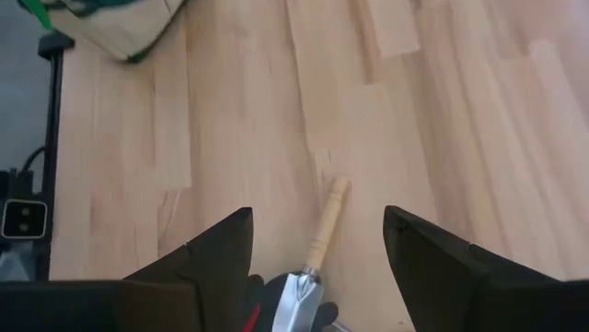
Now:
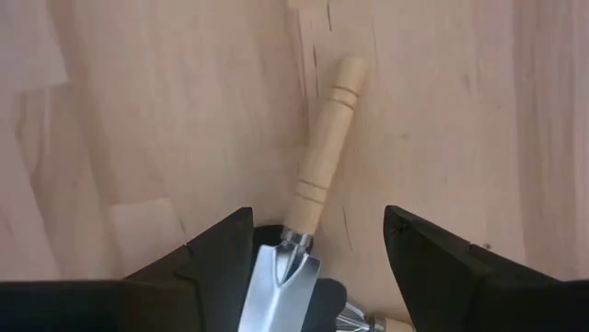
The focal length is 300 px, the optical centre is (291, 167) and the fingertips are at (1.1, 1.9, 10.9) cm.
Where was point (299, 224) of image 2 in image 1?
[311, 262]
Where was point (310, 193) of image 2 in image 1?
[316, 245]
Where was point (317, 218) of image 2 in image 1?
[321, 259]
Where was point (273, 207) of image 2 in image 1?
[299, 260]
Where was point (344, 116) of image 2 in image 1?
[336, 206]
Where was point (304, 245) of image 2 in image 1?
[313, 275]
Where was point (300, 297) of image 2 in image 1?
[311, 310]
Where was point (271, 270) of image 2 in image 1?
[294, 291]
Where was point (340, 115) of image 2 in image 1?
[334, 205]
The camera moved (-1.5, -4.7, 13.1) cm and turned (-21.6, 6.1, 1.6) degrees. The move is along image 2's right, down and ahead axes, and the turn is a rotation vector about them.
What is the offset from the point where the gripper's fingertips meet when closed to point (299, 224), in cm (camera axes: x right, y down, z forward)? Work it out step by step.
Same point in image 1: (311, 262)
Lens distortion: small
Corrected for the turn = (311, 262) rotated by (21.6, -6.1, -1.6) degrees = (279, 146)
Disparity in y = 146 − 224 = -78 px
Pixels from centre = 146 − 167 = -21 px
Depth = (focal length × move down − pixels from centre × move ahead) / disparity = (300 × (-4.7) − (-21) × 13.1) / (-78) = (-1410 − (-275.1)) / (-78) = -1134.9 / (-78) = 14.6 cm
Right of the camera = (x − centre x) × depth / focal length = (299 − 291) × 14.6 / 300 = 0.4 cm
Down from the camera = (y − centre y) × depth / focal length = (224 − 167) × 14.6 / 300 = 2.8 cm
From the fingertips = (right, down, depth) − fingertips = (0.4, 2.8, 14.6) − (1.1, 1.9, 10.9) = (-0.7, 0.9, 3.7) cm
Between the fingers? no
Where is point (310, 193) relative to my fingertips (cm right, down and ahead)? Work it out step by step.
Same point in image 1: (316, 245)
Lens distortion: small
Corrected for the turn = (316, 245) rotated by (21.6, -6.1, -1.6) degrees = (284, 130)
Disparity in y = 130 − 193 = -63 px
Pixels from centre = 130 − 167 = -37 px
Depth = (focal length × move down − pixels from centre × move ahead) / disparity = (300 × (-4.7) − (-37) × 13.1) / (-63) = (-1410 − (-484.7)) / (-63) = -925.3 / (-63) = 14.7 cm
Right of the camera = (x − centre x) × depth / focal length = (310 − 291) × 14.7 / 300 = 0.9 cm
Down from the camera = (y − centre y) × depth / focal length = (193 − 167) × 14.7 / 300 = 1.3 cm
From the fingertips = (right, down, depth) − fingertips = (0.9, 1.3, 14.7) − (1.1, 1.9, 10.9) = (-0.2, -0.6, 3.8) cm
Between the fingers? no
